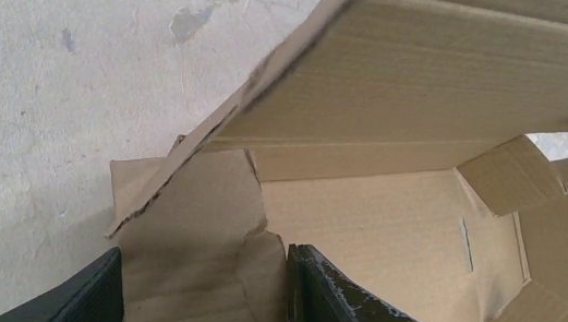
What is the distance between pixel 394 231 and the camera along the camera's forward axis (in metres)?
0.269

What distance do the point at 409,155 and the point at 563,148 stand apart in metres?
0.363

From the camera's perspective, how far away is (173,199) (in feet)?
0.464

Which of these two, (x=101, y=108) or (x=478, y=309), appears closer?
(x=101, y=108)

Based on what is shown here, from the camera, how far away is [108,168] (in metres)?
0.185

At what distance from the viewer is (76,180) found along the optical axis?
0.575 feet

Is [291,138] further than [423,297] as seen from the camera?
No

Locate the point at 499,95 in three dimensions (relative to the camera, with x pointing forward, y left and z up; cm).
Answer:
(14.4, -6.3, 1.9)

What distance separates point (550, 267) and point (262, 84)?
28.4 centimetres

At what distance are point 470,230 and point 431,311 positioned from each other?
0.061 m

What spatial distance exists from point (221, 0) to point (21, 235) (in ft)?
0.525

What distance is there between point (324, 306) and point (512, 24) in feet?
0.220

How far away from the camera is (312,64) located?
0.093 metres

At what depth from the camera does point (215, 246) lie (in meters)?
0.142

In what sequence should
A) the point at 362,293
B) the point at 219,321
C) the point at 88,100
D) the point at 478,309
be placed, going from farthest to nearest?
1. the point at 478,309
2. the point at 88,100
3. the point at 219,321
4. the point at 362,293

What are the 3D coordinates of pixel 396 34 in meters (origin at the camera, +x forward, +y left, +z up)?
(0.087, -0.020, 0.023)

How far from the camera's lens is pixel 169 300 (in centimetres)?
13.2

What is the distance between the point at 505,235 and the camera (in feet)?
1.054

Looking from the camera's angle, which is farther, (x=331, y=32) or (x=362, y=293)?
(x=362, y=293)

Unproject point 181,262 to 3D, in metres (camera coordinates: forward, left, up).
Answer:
(0.137, 0.031, -0.030)

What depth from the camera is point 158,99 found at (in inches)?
8.28

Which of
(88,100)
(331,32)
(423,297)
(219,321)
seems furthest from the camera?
(423,297)

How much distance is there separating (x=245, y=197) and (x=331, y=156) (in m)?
0.056
